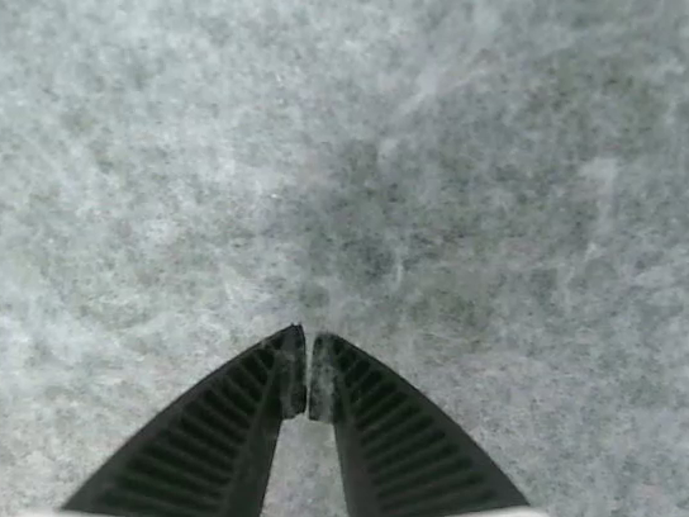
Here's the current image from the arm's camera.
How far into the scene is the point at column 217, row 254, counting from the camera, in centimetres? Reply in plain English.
Along the camera's viewing axis, the point at column 217, row 254 is 12.4 cm out.
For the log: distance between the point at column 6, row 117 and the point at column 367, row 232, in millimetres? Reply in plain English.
The distance from the point at column 6, row 117 to the point at column 367, row 232 is 79 mm.
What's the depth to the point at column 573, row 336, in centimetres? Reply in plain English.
From the lens, the point at column 573, row 336 is about 12.9 cm away.
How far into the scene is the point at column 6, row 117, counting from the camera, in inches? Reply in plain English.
In this image, the depth of the point at column 6, row 117 is roughly 4.6 in.
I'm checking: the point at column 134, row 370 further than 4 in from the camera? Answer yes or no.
Yes.
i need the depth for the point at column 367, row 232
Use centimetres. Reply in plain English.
In this image, the depth of the point at column 367, row 232 is roughly 12.3 cm.
